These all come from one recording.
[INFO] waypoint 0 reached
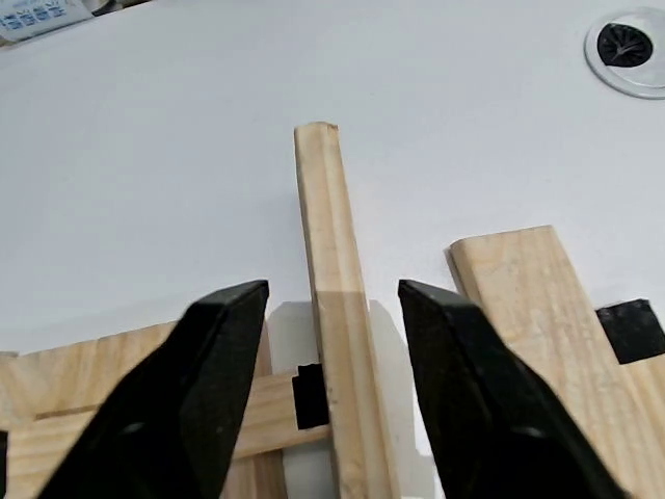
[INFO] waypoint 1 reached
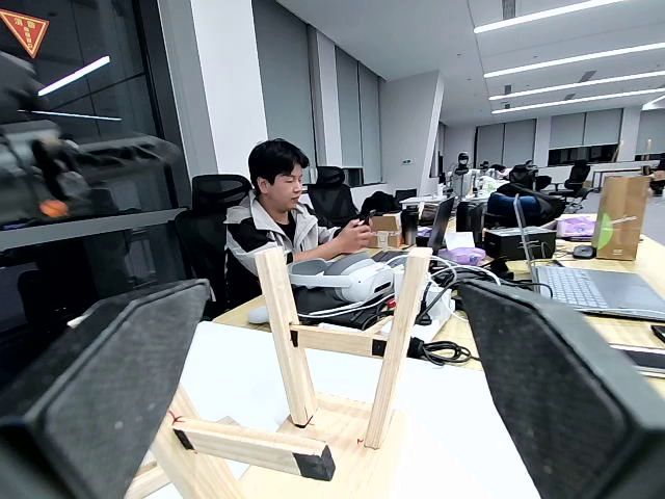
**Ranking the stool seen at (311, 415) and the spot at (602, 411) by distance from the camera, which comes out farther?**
stool seen at (311, 415)

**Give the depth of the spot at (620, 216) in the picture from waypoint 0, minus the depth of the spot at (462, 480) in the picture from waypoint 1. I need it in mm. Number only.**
-178

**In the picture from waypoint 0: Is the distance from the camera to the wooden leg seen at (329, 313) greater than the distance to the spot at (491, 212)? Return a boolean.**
false

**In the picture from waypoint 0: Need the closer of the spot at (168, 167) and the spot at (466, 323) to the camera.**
spot at (466, 323)

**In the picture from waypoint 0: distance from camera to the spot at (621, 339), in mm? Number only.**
120

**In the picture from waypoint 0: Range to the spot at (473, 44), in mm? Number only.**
181

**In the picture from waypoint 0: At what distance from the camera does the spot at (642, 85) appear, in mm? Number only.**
158

